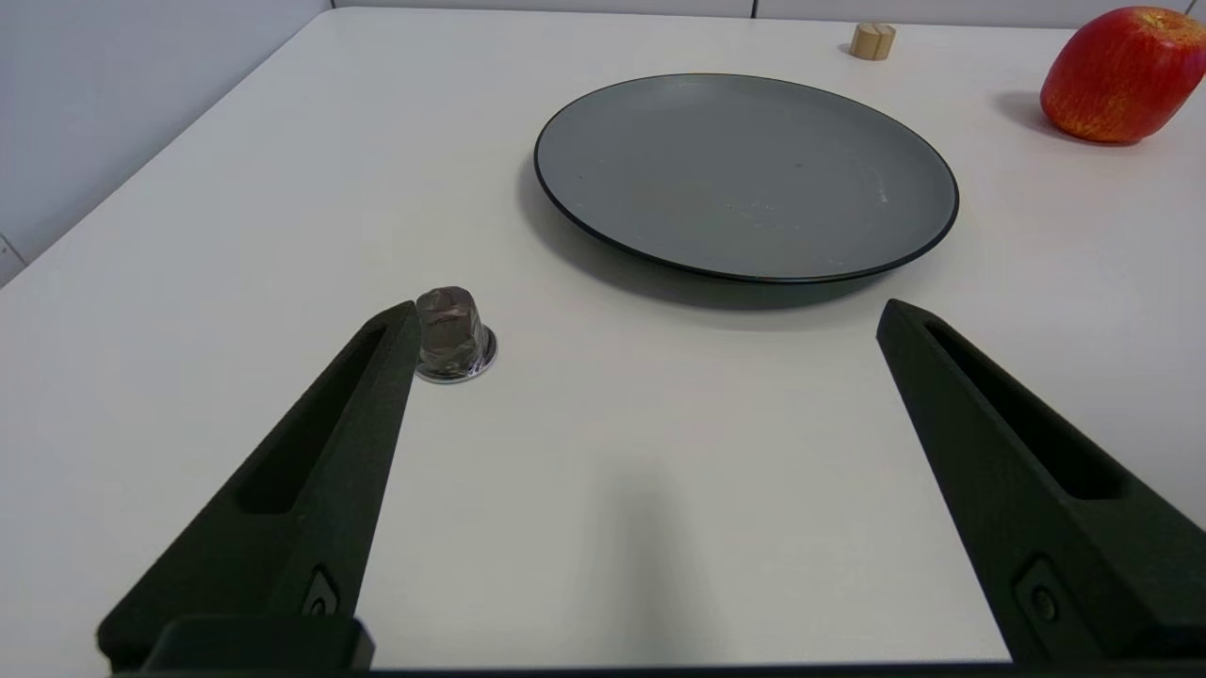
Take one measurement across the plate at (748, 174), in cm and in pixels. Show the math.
Real size ≈ 21.8 cm
Edge pixels: (534, 148), (957, 208)
Size in pixels = √((957 − 534)² + (208 − 148)²) = 427 px
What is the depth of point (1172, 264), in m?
0.306
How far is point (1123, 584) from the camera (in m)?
0.065
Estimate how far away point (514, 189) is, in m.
0.346
